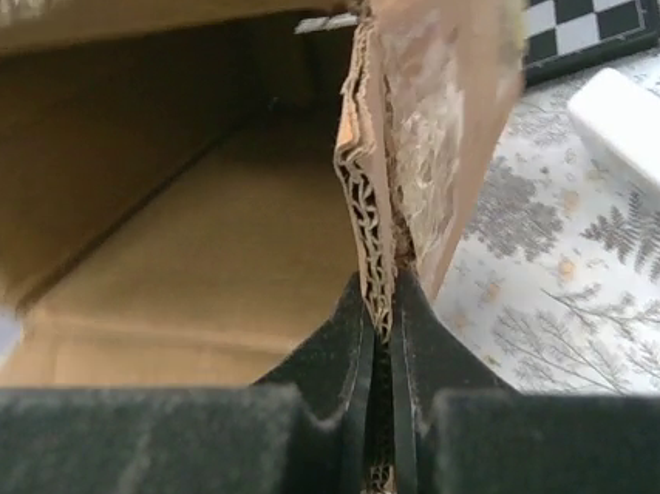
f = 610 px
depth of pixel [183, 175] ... 32.5 centimetres.
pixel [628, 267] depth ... 41.3 centimetres.
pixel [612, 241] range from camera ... 42.7 centimetres.
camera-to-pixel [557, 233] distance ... 45.8 centimetres.
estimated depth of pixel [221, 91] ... 35.5 centimetres.
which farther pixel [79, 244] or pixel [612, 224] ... Pixel [612, 224].
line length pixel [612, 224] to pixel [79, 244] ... 35.5 centimetres.
